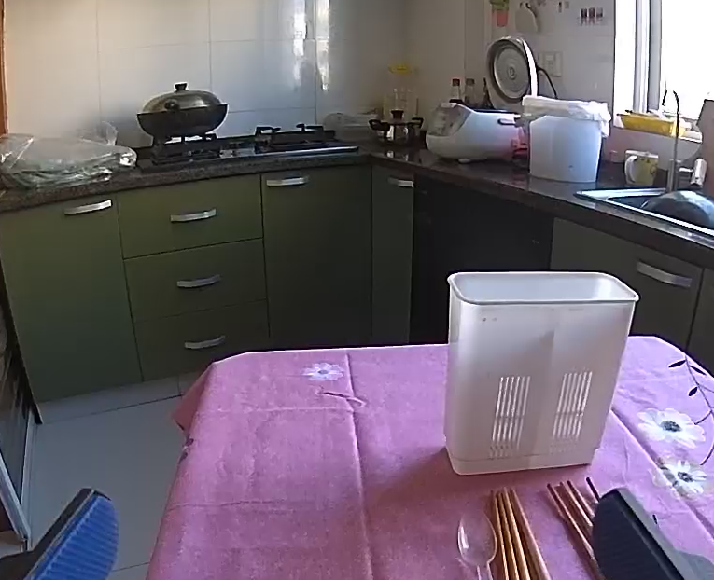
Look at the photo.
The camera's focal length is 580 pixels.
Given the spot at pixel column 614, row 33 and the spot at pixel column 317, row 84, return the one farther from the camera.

The spot at pixel column 317, row 84.

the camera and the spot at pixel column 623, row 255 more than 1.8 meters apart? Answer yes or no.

No.

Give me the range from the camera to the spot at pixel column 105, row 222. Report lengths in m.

Approx. 1.65 meters.

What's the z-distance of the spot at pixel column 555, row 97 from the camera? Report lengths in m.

Approx. 1.83 meters.

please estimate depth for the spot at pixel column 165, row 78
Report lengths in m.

Approx. 2.08 meters.

